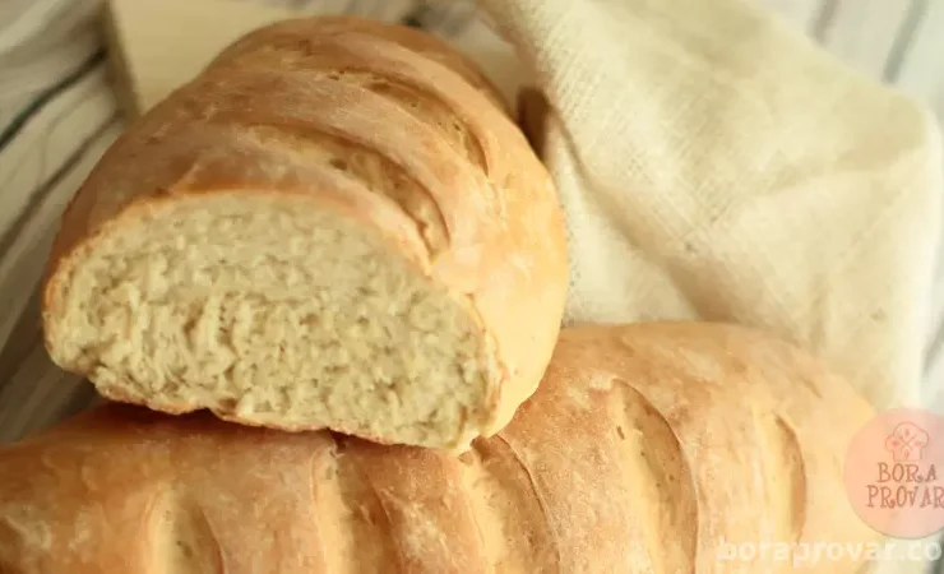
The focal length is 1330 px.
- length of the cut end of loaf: 0.104 m.
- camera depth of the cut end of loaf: 0.306 m.
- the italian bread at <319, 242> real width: 0.119 m.
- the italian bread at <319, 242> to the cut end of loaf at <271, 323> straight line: 0.024 m.
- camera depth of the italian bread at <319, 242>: 0.297 m.
